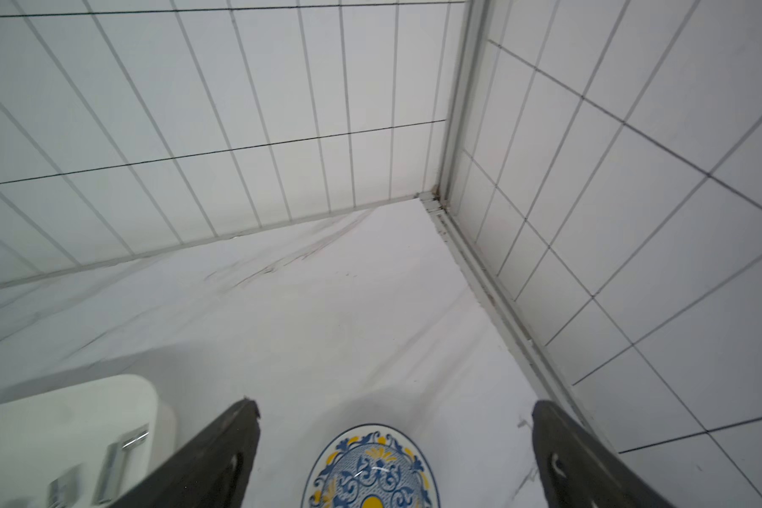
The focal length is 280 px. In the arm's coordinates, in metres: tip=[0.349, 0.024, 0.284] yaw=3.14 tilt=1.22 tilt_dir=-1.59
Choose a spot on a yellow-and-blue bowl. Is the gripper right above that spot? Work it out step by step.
Yellow-and-blue bowl: at (374, 466)
Spot straight below the gripper: (388, 496)
Gap right in the picture ≈ -0.013 m
Gap up in the picture ≈ 0.021 m
Picture right, in the arm's axes = (cos(yaw), sin(yaw)) = (cos(3.14), sin(3.14)) = (-1.000, 0.002)
Picture up, in the arm's axes = (-sin(yaw), cos(yaw)) = (-0.002, -1.000)
Move = gap right * picture right + gap up * picture up = -0.013 * (-1.000, 0.002) + 0.021 * (-0.002, -1.000) = (0.013, -0.021) m
Goal = tip + move = (0.349, 0.024) + (0.013, -0.021) = (0.362, 0.003) m
Length of the move = sqrt(0.013^2 + (-0.021)^2) = 0.025 m
Lined up (within 0.02 m)? 0.025 >= 0.02, so no
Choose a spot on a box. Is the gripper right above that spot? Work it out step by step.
Box: at (88, 405)
Spot straight below the gripper: (388, 496)
Gap right in the picture ≈ -0.332 m
Gap up in the picture ≈ 0.069 m
Picture right, in the arm's axes = (cos(yaw), sin(yaw)) = (cos(3.14), sin(3.14)) = (-1.000, 0.002)
Picture up, in the arm's axes = (-sin(yaw), cos(yaw)) = (-0.002, -1.000)
Move = gap right * picture right + gap up * picture up = -0.332 * (-1.000, 0.002) + 0.069 * (-0.002, -1.000) = (0.332, -0.070) m
Goal = tip + move = (0.349, 0.024) + (0.332, -0.070) = (0.681, -0.046) m
Length of the move = sqrt(0.332^2 + (-0.070)^2) = 0.339 m
Lined up (within 0.02 m)? 0.339 >= 0.02, so no
